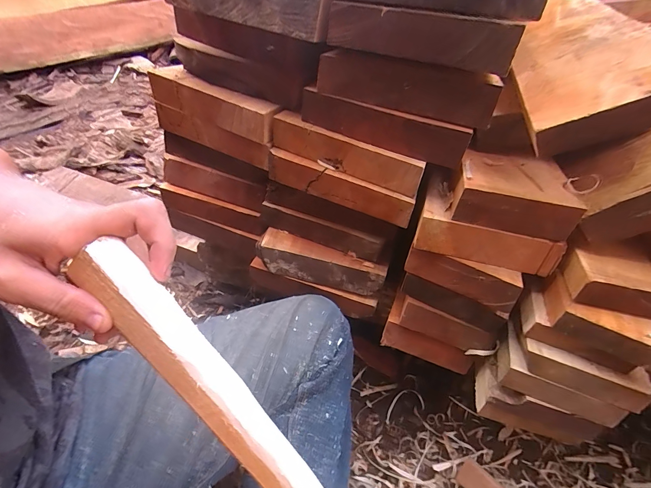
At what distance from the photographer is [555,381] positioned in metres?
0.364

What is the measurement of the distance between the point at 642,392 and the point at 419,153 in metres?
0.331

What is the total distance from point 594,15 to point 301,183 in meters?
0.444

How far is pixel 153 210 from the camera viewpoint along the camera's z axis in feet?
0.600

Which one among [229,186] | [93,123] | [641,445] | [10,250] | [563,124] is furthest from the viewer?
[93,123]

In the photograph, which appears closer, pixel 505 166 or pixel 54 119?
pixel 505 166

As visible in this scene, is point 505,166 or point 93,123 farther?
point 93,123

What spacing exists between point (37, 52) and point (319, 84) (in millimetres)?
1717

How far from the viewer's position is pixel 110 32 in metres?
1.629

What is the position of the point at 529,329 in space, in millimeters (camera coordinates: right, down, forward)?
(225, 94, 369)

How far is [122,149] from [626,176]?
129.3 centimetres

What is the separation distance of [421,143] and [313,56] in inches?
6.33

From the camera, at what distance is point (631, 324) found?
0.327 meters

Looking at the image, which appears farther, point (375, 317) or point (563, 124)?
point (375, 317)

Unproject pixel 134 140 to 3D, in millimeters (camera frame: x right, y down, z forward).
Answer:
(-655, -353, 1145)

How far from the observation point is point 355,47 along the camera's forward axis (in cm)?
34.9

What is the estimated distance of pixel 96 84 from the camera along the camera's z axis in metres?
1.498

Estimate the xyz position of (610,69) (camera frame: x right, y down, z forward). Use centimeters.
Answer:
(27.0, -16.5, 31.7)

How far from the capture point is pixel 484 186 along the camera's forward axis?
0.345m

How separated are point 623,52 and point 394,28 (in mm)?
229

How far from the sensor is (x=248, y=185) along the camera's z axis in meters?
0.525

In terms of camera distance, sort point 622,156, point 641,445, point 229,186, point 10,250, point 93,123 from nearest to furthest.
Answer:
1. point 10,250
2. point 622,156
3. point 229,186
4. point 641,445
5. point 93,123

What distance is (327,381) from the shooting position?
1.366ft
